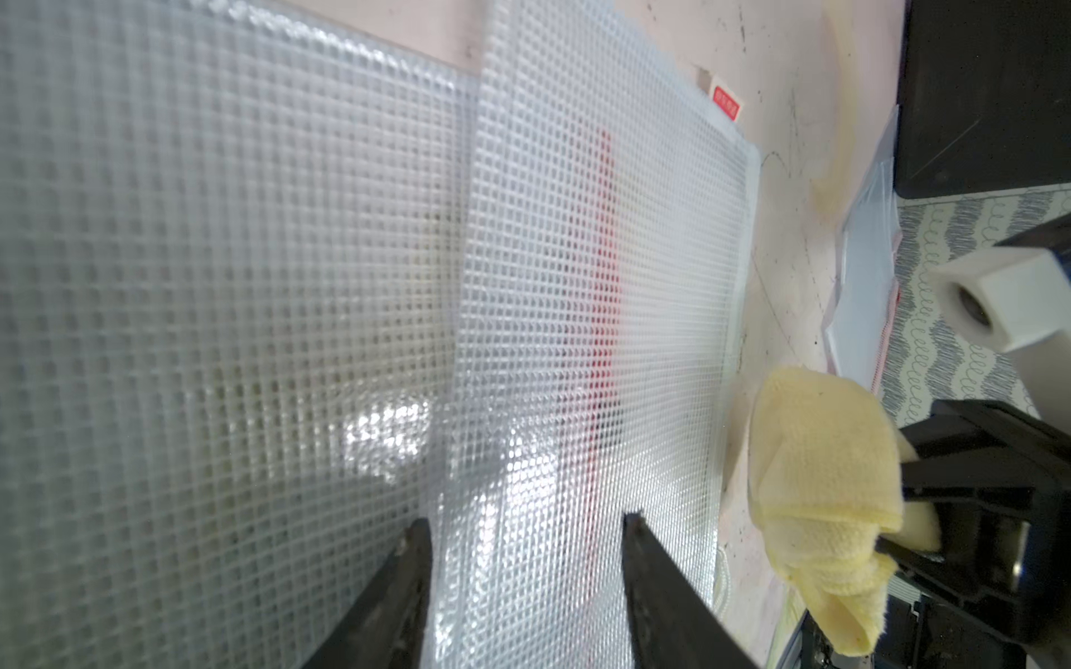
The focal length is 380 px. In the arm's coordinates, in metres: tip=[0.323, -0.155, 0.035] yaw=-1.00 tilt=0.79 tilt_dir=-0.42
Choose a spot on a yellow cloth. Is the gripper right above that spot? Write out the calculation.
Yellow cloth: pixel (823, 451)
Spot straight below the gripper: (489, 509)
Error right in the picture: about 0.121 m
Error up in the picture: about 0.000 m
Picture right, in the arm's axes = (cos(yaw), sin(yaw)) = (cos(-1.00), sin(-1.00)) = (0.540, -0.841)
Picture up, in the arm's axes = (-sin(yaw), cos(yaw)) = (0.841, 0.540)
Move = error right * picture right + error up * picture up = 0.121 * (0.540, -0.841) + 0.000 * (0.841, 0.540) = (0.065, -0.102) m
Goal = tip + move = (0.323, -0.155) + (0.065, -0.102) = (0.388, -0.257) m
Length of the move = sqrt(0.065^2 + (-0.102)^2) = 0.121 m
Lined up (within 0.02 m)? 0.121 >= 0.02, so no
